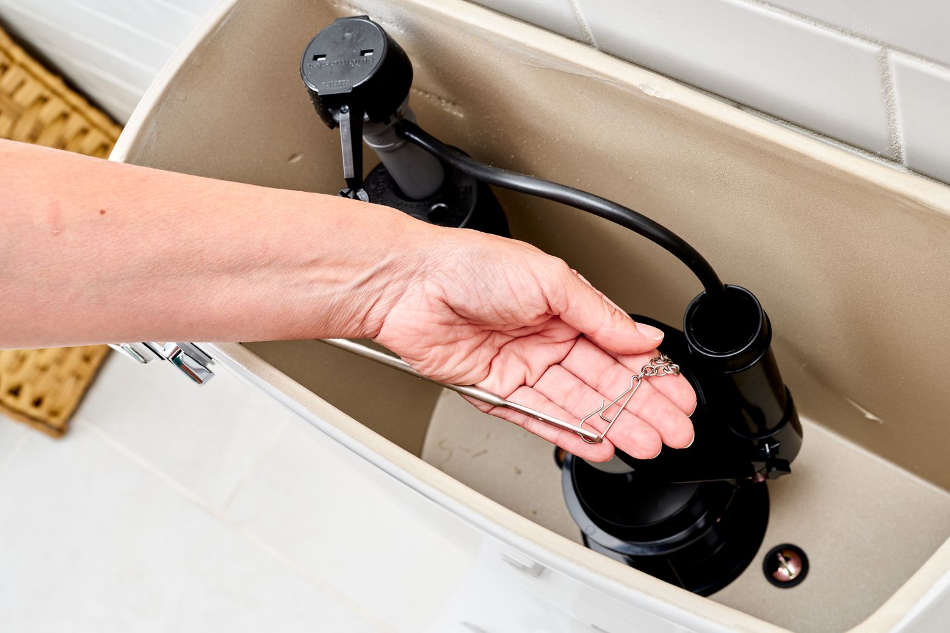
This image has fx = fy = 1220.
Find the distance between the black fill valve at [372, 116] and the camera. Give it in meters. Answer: That's 0.674 m.
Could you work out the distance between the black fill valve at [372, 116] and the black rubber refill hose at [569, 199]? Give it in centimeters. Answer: 12.2 cm
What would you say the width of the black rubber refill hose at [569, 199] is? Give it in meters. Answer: Looks like 0.009 m.
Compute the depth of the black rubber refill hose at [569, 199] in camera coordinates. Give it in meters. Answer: About 0.642 m from the camera.
